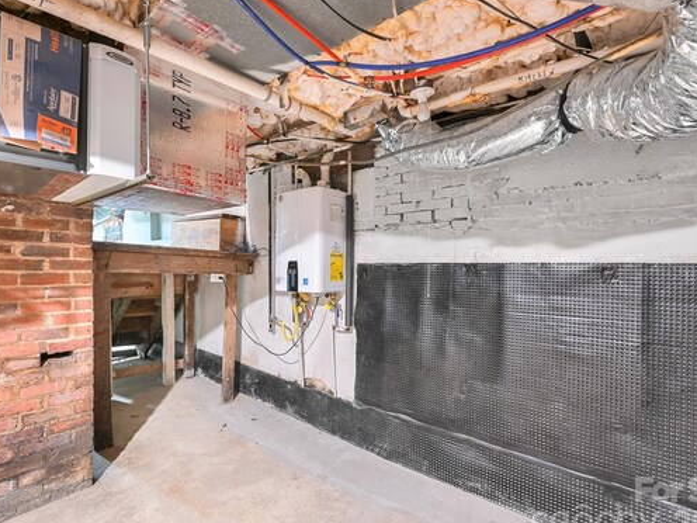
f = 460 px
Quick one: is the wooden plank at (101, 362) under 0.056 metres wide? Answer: no
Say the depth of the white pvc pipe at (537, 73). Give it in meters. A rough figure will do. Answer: Roughly 1.6 metres.
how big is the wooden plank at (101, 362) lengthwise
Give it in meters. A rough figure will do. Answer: My estimate is 0.9 metres.
